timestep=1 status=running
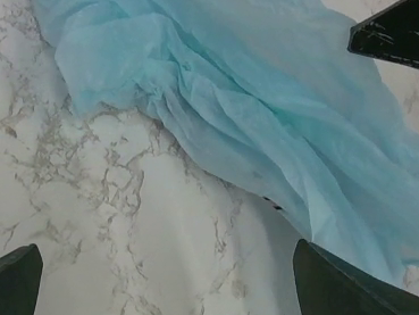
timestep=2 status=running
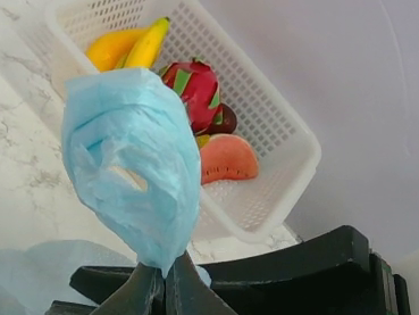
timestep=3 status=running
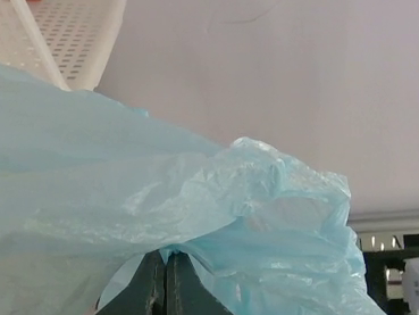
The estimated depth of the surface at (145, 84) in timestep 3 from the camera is sixty-five centimetres.
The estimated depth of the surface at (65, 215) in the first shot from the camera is twenty-six centimetres.
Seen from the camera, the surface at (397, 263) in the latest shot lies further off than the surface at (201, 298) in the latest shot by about forty-four centimetres.
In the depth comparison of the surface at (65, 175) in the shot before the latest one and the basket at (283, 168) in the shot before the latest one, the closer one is the surface at (65, 175) in the shot before the latest one.
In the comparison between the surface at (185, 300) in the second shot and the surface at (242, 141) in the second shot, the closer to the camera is the surface at (185, 300) in the second shot.
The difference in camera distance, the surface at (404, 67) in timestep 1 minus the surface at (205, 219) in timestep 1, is twenty centimetres.
